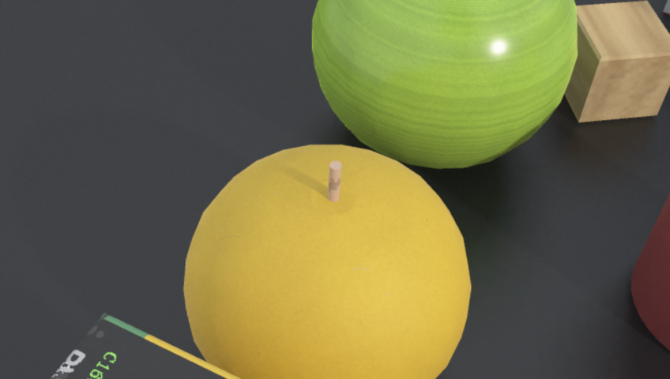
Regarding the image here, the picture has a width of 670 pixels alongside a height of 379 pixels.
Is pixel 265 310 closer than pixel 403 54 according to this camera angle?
Yes

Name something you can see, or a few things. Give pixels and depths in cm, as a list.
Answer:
- block (619, 62): 28.8 cm

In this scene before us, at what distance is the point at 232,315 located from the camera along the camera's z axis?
191mm

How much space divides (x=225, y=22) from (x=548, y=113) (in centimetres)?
13.2

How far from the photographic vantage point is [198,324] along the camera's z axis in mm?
202

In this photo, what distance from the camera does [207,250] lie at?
19.9 centimetres

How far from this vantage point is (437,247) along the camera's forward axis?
19.7 centimetres

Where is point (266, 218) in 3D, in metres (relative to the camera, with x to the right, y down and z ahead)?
(-0.015, 0.006, 0.193)

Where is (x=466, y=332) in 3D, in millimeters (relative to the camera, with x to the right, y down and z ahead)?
(36, 39, 248)

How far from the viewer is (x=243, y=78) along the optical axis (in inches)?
12.36

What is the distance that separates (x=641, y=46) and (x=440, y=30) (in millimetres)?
90

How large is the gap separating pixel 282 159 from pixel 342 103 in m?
0.057

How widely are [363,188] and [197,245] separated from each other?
0.040 meters

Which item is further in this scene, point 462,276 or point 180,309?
point 180,309

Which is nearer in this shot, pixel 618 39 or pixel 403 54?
pixel 403 54

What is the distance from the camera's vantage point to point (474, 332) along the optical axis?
24.8 cm

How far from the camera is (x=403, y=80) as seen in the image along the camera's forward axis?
9.53 inches

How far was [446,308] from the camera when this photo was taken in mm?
197
